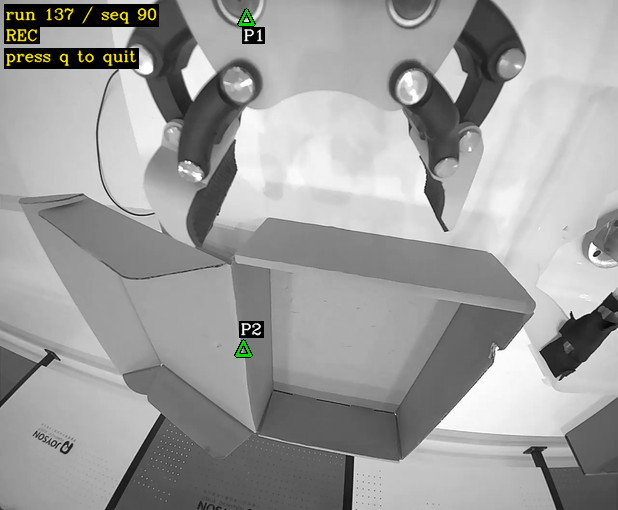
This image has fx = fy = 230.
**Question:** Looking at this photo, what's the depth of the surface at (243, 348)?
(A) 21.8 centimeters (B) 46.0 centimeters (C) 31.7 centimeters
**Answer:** A

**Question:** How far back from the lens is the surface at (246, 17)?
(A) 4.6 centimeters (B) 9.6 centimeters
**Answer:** A

